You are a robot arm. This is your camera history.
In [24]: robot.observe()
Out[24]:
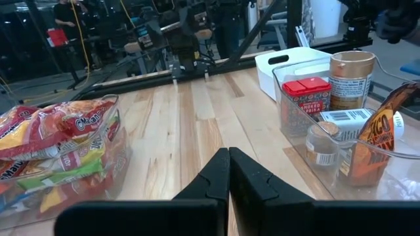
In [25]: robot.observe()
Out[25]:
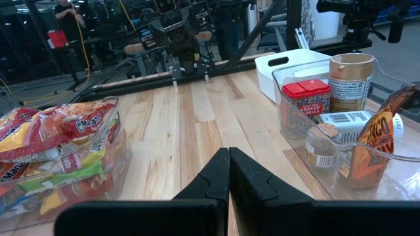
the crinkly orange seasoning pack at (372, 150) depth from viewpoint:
7.5 inches
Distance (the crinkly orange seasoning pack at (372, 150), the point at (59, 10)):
200.3 inches
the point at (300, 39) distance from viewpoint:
26.3 inches
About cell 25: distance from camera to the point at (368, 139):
8.5 inches
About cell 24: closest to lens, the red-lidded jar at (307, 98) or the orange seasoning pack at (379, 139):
the orange seasoning pack
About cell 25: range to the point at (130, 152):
15.5 inches
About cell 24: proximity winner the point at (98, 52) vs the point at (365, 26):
the point at (365, 26)
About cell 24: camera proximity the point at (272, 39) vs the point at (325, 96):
the point at (325, 96)
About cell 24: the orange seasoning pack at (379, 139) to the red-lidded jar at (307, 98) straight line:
4.6 inches
